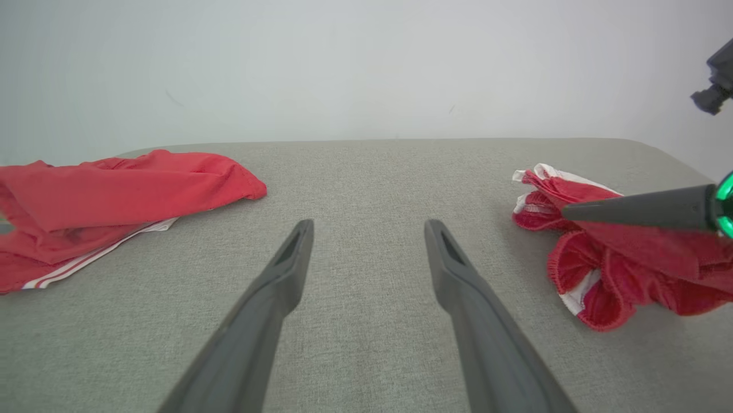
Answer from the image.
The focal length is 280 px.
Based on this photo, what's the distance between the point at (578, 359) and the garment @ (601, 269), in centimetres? Approximately 7.3 centimetres.
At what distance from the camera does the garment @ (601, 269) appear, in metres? I'd estimate 0.221 metres.
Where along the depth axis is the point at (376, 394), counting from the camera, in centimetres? Close to 18.2 centimetres.
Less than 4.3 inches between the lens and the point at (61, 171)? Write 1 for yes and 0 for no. 0
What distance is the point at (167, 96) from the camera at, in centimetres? The camera is 52.2 centimetres from the point at (167, 96).
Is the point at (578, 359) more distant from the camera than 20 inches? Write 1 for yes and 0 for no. 0
